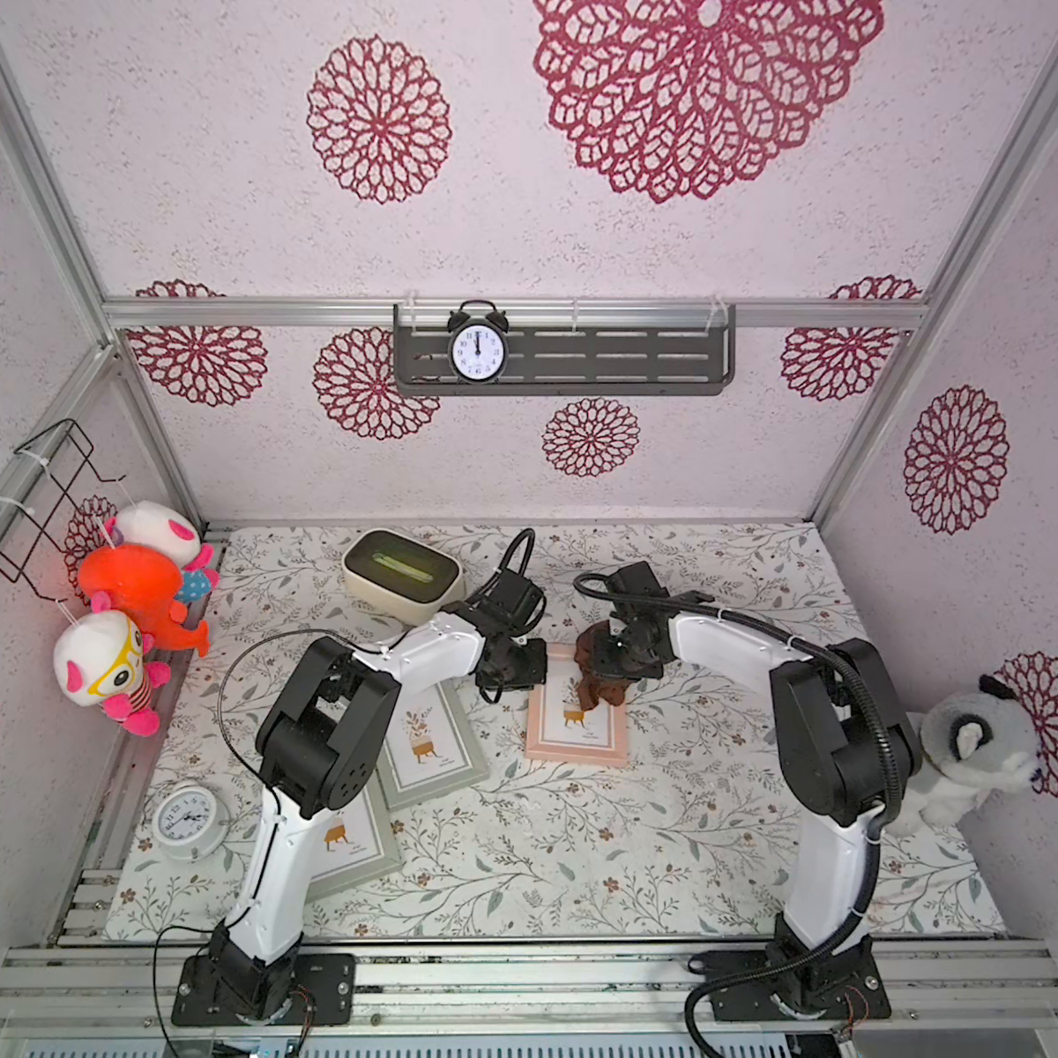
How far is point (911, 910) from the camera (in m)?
0.817
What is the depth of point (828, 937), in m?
0.627
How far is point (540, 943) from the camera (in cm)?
80.3
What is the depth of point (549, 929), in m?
0.800
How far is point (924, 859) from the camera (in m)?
0.852
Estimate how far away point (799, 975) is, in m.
0.662
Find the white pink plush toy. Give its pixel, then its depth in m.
(157, 526), 0.958 m
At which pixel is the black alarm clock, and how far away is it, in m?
(478, 331), 0.907 m
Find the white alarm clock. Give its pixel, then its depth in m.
(191, 820), 0.847 m
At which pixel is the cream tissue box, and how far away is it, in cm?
(386, 575), 107.9 cm
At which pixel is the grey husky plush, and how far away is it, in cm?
(986, 742), 73.9 cm
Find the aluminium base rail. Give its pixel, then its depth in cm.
(985, 987), 77.1 cm
